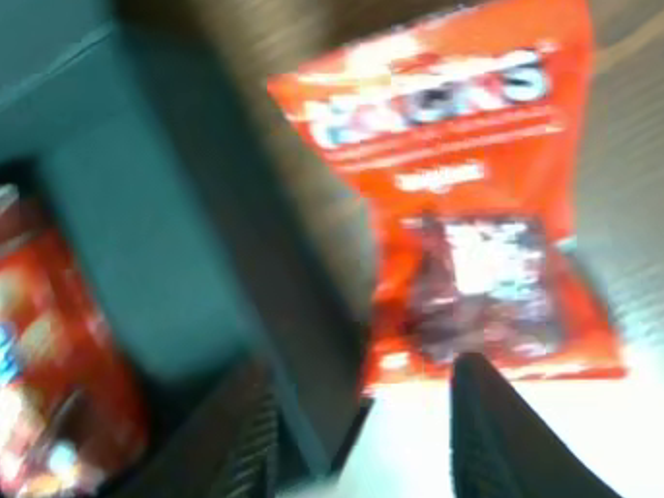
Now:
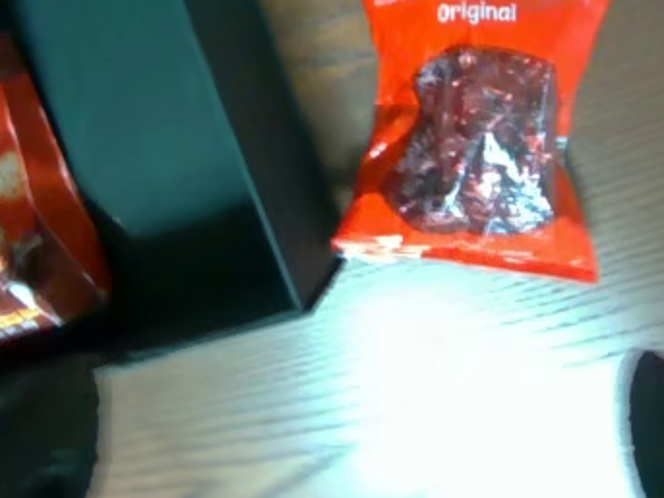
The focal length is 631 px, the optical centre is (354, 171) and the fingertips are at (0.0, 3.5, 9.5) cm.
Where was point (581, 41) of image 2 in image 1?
[558, 172]
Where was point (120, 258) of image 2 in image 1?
[157, 402]
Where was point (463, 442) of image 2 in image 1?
out of view
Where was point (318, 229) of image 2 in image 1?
[342, 370]
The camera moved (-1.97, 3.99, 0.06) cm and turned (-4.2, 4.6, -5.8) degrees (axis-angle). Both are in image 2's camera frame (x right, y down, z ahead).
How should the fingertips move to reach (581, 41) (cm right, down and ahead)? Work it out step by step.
In image 1: (558, 172)
Lens distortion: small
With the camera's turn undone = (558, 172) rotated by (4.2, -4.6, 5.8) degrees = (505, 144)
Shift in y = 144 - 41 = 103 px
Pixels from centre = 144 - 171 = -27 px
Depth = (focal length · move down - pixels from centre · move ahead) / shift = (631 · 3.99 - (-27) · 0.06) / 103 = (2517.69 - (-1.62)) / 103 = 2519.31 / 103 = 24.5 cm
Right of the camera = (x - centre x) · depth / focal length = (581 - 354) · 24.5 / 631 = 8.8 cm
Down from the camera = (y - centre y) · depth / focal length = (41 - 171) · 24.5 / 631 = -5.0 cm
Offset = (right, down, depth) - fingertips = (8.8, -5.0, 24.5) - (0.0, 3.5, 9.5) = (8.8, -8.5, 15.0) cm
Between the fingers? no
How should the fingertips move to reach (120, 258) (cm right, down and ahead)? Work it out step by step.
In image 1: (157, 402)
Lens distortion: small
With the camera's turn undone = (157, 402) rotated by (4.2, -4.6, 5.8) degrees = (85, 333)
Shift in y = 333 - 258 = 75 px
Pixels from centre = 333 - 171 = 162 px
Depth = (focal length · move down - pixels from centre · move ahead) / shift = (631 · 3.99 - 162 · 0.06) / 75 = (2517.69 - 9.72) / 75 = 2507.97 / 75 = 33.4 cm
Right of the camera = (x - centre x) · depth / focal length = (120 - 354) · 33.4 / 631 = -12.4 cm
Down from the camera = (y - centre y) · depth / focal length = (258 - 171) · 33.4 / 631 = 4.6 cm
Offset = (right, down, depth) - fingertips = (-12.4, 4.6, 33.4) - (0.0, 3.5, 9.5) = (-12.4, 1.1, 23.9) cm
Between the fingers? no
